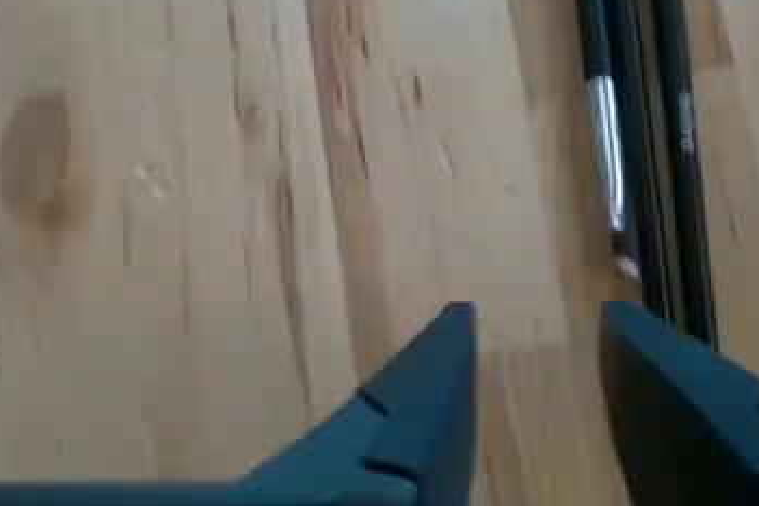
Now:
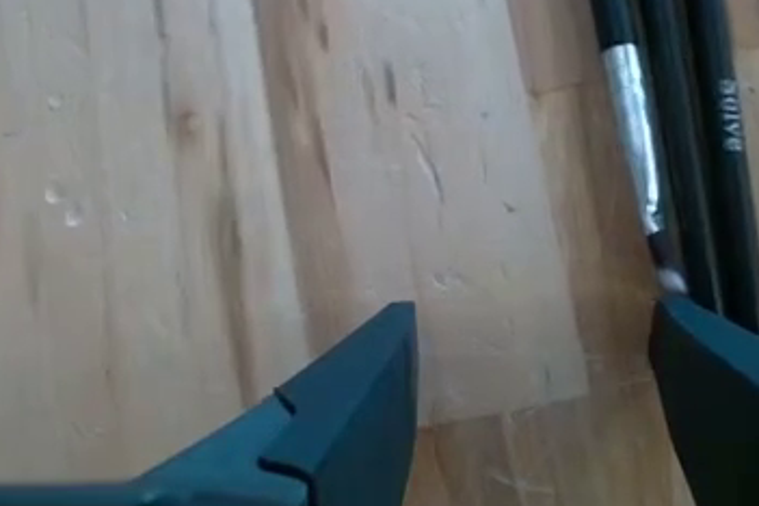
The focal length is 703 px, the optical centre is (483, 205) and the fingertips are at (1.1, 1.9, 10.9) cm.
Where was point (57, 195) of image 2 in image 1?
[147, 172]
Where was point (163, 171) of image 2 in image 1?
[232, 154]
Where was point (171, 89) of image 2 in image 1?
[241, 89]
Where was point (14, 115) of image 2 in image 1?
[113, 107]
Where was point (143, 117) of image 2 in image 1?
[217, 111]
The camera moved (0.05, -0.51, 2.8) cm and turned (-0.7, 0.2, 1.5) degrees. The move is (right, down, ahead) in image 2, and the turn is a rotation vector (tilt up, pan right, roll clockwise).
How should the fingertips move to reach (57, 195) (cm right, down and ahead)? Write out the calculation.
In image 1: (147, 172)
Lens distortion: small
With the camera's turn undone = (147, 172) rotated by (0.7, -0.2, -1.5) degrees = (143, 172)
Parallax in x = 143 − 57 = 86 px
Pixels from centre = 143 − 483 = -340 px
Depth = (focal length × move right − pixels from centre × move ahead) ÷ parallax = (703 × 0.05 − (-340) × 2.8) ÷ 86 = (35.15 − (-952)) ÷ 86 = 987.15 ÷ 86 = 11.5 cm
Right of the camera = (x − centre x) × depth ÷ focal length = (57 − 483) × 11.5 ÷ 703 = -7.0 cm
Down from the camera = (y − centre y) × depth ÷ focal length = (195 − 205) × 11.5 ÷ 703 = -0.2 cm
Offset = (right, down, depth) − fingertips = (-7.0, -0.2, 11.5) − (1.1, 1.9, 10.9) = (-8.1, -2.1, 0.6) cm
If I closed now, would that point be between the fingertips? no
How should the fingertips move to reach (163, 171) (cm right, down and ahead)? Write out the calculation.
In image 1: (232, 154)
Lens distortion: small
With the camera's turn undone = (232, 154) rotated by (0.7, -0.2, -1.5) degrees = (228, 152)
Parallax in x = 228 − 163 = 65 px
Pixels from centre = 228 − 483 = -255 px
Depth = (focal length × move right − pixels from centre × move ahead) ÷ parallax = (703 × 0.05 − (-255) × 2.8) ÷ 65 = (35.15 − (-714)) ÷ 65 = 749.15 ÷ 65 = 11.5 cm
Right of the camera = (x − centre x) × depth ÷ focal length = (163 − 483) × 11.5 ÷ 703 = -5.2 cm
Down from the camera = (y − centre y) × depth ÷ focal length = (171 − 205) × 11.5 ÷ 703 = -0.6 cm
Offset = (right, down, depth) − fingertips = (-5.2, -0.6, 11.5) − (1.1, 1.9, 10.9) = (-6.3, -2.5, 0.6) cm
If I closed now, would that point be between the fingertips? no
